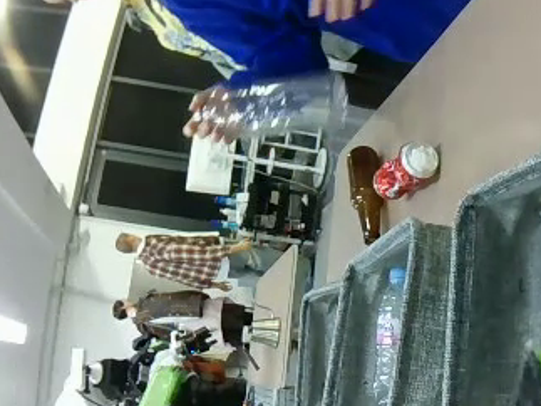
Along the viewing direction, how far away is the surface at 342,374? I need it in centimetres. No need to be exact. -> 77
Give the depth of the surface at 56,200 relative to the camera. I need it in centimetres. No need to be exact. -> 510
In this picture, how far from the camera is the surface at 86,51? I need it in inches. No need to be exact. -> 191
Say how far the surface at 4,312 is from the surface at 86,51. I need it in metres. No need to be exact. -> 2.20
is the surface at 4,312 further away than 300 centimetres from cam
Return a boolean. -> True
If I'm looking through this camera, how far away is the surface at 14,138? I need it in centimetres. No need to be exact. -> 406
